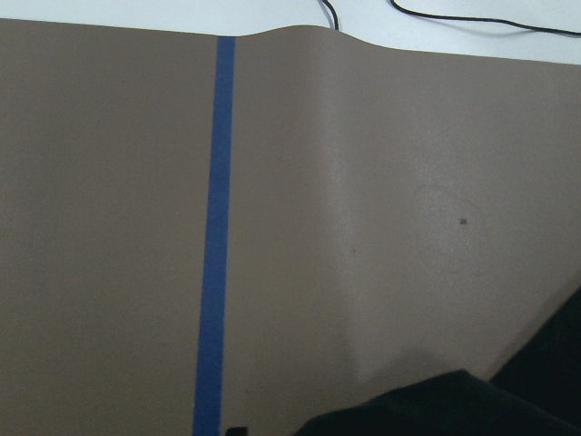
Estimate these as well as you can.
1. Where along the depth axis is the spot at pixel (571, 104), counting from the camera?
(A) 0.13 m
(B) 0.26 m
B
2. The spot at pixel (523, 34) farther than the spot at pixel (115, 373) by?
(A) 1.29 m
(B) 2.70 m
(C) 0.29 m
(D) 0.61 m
C
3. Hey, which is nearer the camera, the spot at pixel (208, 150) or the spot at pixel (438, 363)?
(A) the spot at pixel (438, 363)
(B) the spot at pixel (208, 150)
A
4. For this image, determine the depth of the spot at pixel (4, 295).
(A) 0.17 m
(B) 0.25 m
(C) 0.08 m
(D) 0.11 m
A
